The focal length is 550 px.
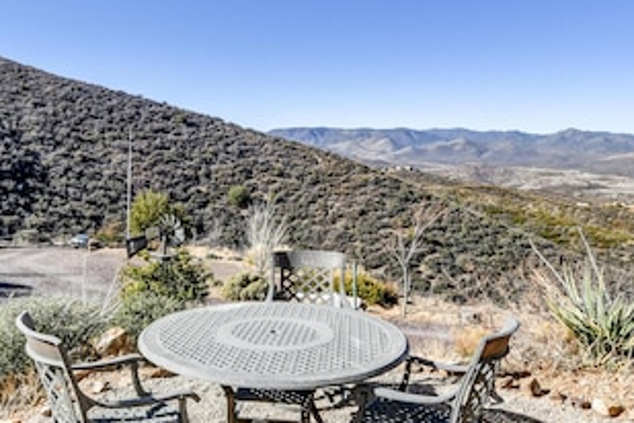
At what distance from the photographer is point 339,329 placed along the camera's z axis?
335 centimetres

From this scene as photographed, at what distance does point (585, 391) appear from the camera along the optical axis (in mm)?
4544

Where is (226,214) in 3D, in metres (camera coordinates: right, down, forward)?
(-3.31, 0.02, 19.61)

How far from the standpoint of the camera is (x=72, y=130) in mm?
24247

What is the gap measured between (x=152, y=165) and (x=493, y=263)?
14231 mm

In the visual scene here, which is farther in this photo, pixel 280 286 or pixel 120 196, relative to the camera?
pixel 120 196

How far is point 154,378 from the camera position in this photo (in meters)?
4.55

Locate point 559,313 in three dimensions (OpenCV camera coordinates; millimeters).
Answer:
(2151, 871, 5233)

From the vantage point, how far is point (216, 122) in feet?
97.8

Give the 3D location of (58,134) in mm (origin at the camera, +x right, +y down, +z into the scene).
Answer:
(-11539, -3468, 23343)

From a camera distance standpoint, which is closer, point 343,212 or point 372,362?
point 372,362

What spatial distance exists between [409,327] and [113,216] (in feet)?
44.7

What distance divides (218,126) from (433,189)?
1174 centimetres

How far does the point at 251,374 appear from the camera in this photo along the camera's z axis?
259 cm

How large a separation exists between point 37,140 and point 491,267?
18582 millimetres

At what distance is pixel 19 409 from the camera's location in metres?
4.00

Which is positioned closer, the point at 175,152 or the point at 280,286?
the point at 280,286

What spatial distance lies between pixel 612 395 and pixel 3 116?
2537cm

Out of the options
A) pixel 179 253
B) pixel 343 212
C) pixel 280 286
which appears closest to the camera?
pixel 280 286

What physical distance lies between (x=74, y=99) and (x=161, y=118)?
4.55 metres

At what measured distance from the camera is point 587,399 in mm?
4375

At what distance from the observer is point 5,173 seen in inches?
753

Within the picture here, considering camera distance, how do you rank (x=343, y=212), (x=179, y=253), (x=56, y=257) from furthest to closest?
(x=343, y=212) → (x=56, y=257) → (x=179, y=253)
